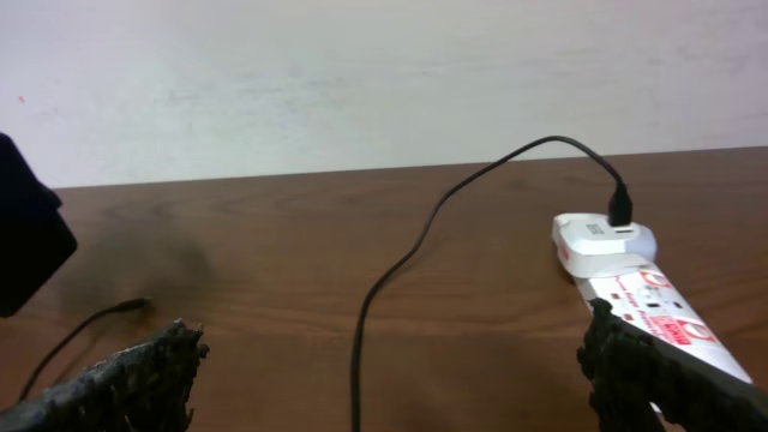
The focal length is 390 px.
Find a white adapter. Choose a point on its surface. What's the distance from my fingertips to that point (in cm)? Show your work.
Where the fingertips would meet: at (379, 357), depth: about 9.5 cm
White adapter: at (604, 251), depth: about 31.3 cm
Forward = object depth - fingertip depth = 31.3 - 9.5 = 21.8 cm
Right of the fingertips: about 18.1 cm
Down from the fingertips: about -0.5 cm
Straight-line distance = sqrt(forward^2 + right^2 + down^2) = sqrt(21.8^2 + 18.1^2 + (-0.5)^2) = 28.3 cm
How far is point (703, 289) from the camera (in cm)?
32.7
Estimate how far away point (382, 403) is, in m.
0.275
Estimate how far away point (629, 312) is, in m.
0.288
